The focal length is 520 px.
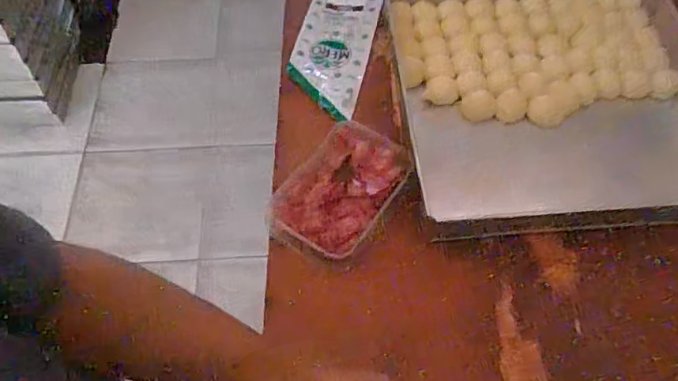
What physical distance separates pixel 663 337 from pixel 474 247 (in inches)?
7.65

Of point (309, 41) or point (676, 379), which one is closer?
point (676, 379)

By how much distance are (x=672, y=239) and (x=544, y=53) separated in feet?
1.074

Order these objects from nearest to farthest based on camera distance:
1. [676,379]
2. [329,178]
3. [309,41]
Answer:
1. [676,379]
2. [329,178]
3. [309,41]

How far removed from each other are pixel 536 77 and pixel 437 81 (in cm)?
13.6

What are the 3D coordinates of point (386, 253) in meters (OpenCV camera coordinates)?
(0.053, 0.070, 0.582)

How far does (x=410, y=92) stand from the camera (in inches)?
28.94

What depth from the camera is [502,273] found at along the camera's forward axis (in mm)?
564

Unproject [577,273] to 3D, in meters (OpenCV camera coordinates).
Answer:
(0.251, 0.088, 0.547)

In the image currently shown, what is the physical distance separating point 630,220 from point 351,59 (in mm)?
427

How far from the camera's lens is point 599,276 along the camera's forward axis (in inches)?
21.28

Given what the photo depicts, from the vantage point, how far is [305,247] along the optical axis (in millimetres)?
594

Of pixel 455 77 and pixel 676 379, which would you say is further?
pixel 455 77

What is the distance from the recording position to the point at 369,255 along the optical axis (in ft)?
1.914

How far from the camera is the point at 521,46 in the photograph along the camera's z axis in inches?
29.20

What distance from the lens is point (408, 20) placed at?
77.0 cm

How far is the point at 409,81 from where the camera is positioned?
0.723 metres

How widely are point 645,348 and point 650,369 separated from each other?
20 mm

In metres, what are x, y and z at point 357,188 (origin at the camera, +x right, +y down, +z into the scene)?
(0.022, -0.002, 0.625)

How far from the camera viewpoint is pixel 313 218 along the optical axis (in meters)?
0.613

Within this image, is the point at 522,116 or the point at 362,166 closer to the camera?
the point at 362,166

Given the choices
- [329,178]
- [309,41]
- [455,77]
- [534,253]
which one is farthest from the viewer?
[309,41]

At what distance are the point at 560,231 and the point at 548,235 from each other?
14 mm
